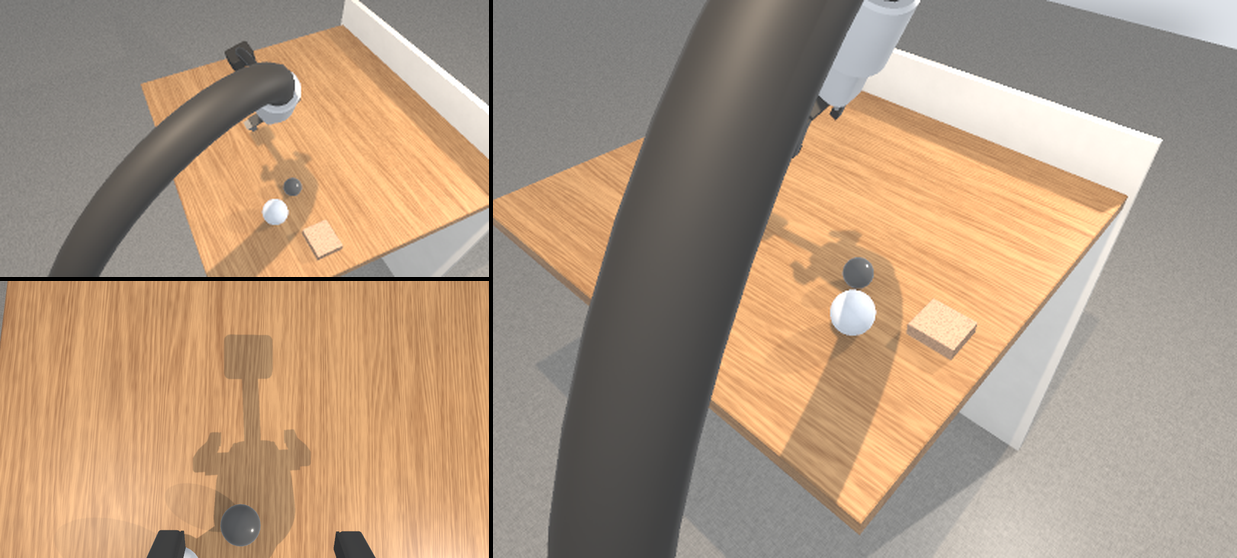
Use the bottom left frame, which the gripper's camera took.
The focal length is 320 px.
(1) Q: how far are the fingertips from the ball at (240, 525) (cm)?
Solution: 19.6 cm
